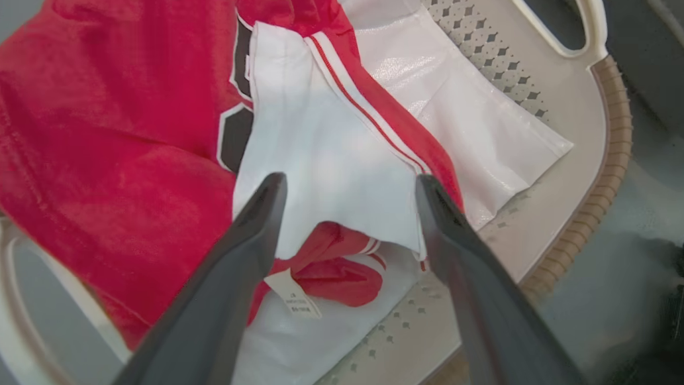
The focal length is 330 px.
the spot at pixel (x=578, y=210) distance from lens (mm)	170
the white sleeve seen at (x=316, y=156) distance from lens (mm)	169
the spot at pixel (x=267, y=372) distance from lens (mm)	188
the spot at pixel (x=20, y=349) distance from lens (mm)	107
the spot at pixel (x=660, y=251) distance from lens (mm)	360
